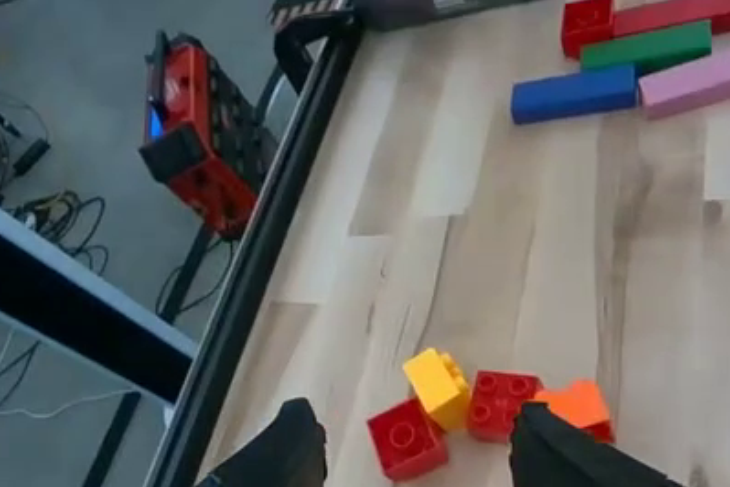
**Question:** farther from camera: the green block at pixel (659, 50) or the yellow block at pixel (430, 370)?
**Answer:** green block

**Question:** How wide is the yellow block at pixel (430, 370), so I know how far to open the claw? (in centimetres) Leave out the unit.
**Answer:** 2.4

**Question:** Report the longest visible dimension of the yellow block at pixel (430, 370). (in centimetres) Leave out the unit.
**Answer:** 4.2

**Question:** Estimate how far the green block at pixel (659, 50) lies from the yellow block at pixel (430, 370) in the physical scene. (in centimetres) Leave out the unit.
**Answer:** 24.5

